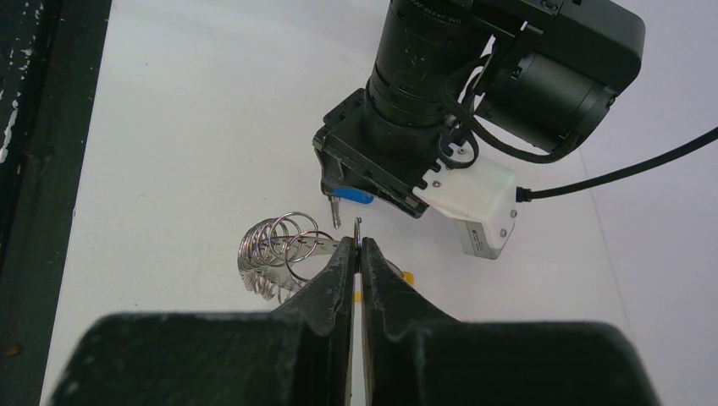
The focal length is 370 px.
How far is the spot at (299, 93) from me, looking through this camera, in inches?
14.9
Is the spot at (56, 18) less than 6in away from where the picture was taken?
No.
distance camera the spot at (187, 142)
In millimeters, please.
306
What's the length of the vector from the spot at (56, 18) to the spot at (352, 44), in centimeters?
28.2
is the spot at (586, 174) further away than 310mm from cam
Yes.
